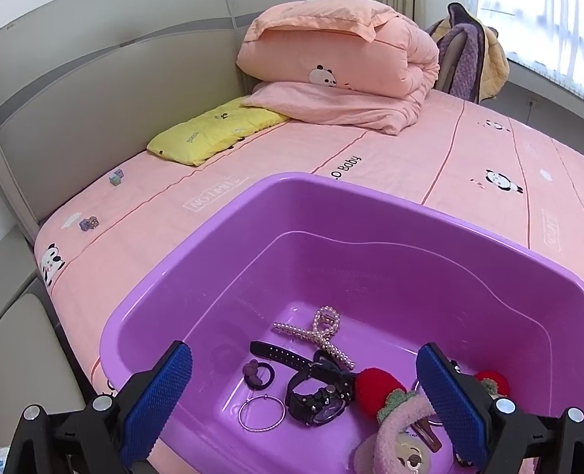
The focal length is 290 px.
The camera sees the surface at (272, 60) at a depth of 84.2 cm.
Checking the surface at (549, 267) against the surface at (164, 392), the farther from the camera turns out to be the surface at (549, 267).
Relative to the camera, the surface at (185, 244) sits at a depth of 21.4 cm.
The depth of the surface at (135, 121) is 73.8 cm.
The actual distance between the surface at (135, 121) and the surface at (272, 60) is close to 48.3 cm.
